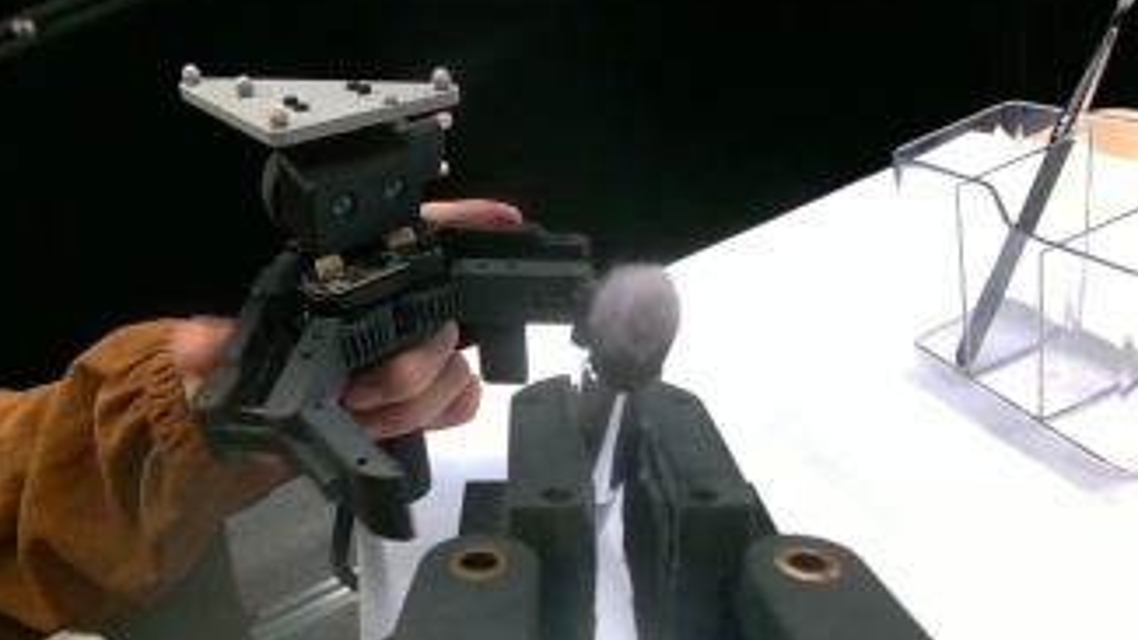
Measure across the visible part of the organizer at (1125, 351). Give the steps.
Real span: about 13.0 cm
Opposite edges: (1085, 117), (1085, 449)
Apparent span = 449 - 117 = 332 px
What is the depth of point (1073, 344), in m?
0.269
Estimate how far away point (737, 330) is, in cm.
44.3
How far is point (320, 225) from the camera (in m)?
0.242
